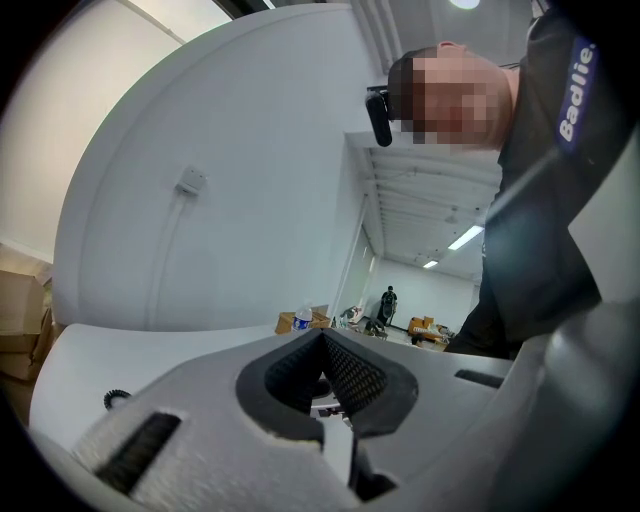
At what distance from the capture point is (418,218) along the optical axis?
246.2cm

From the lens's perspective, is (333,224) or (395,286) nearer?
(333,224)

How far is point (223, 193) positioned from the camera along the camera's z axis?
1.672 feet

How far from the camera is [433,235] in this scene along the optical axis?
273.9cm

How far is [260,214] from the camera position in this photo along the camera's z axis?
0.696 metres

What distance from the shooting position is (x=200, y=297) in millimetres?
503

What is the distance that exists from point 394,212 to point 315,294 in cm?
221.2

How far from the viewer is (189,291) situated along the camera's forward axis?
459mm

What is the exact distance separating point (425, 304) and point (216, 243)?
5.436 meters

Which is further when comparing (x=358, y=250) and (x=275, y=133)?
(x=358, y=250)

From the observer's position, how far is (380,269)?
486.9 centimetres

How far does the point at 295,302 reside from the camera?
1148mm

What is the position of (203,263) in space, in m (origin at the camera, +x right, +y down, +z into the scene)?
(-0.456, 0.032, 0.500)

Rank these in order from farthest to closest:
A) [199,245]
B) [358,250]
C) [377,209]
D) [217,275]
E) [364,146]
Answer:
[358,250]
[377,209]
[364,146]
[217,275]
[199,245]

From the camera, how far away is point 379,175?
1898 mm

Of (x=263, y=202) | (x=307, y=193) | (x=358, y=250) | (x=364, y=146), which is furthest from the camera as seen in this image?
(x=358, y=250)

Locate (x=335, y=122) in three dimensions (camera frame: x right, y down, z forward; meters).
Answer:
(0.126, -1.139, 1.041)

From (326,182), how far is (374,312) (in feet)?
15.183

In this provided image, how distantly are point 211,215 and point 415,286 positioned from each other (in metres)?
5.314

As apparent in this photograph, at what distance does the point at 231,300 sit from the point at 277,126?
2.950ft

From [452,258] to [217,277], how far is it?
4.726 meters

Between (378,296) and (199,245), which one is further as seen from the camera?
(378,296)

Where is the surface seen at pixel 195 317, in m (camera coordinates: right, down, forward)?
(-0.512, 0.255, 0.486)
